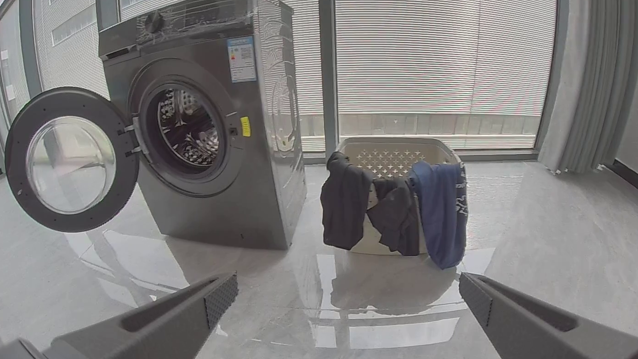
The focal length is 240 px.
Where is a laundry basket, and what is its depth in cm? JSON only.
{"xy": [389, 156], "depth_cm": 89.6}
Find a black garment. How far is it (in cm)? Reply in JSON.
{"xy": [395, 215], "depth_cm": 63.7}
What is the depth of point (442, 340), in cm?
50.7
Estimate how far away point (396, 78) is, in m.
1.33
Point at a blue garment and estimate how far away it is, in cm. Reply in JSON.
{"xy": [441, 185], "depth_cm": 61.8}
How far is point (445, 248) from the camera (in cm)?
65.7
